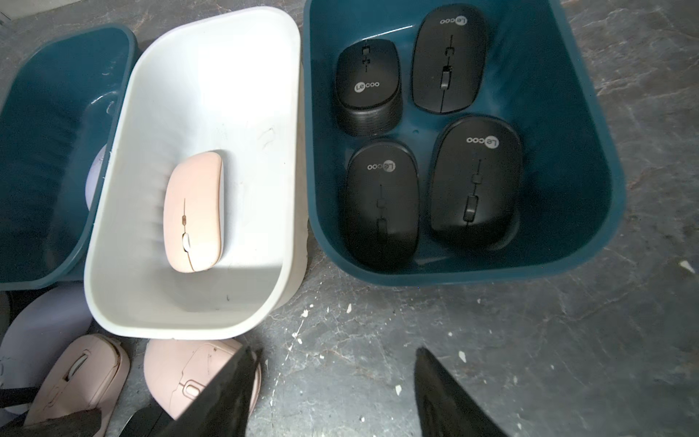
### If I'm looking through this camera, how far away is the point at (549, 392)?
15.8 cm from the camera.

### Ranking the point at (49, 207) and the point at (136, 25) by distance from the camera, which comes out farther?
The point at (136, 25) is deeper.

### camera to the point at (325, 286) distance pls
20.4 cm.

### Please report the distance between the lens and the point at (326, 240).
I'd estimate 14.3 cm.

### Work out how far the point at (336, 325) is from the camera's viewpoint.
19.5 cm, roughly.

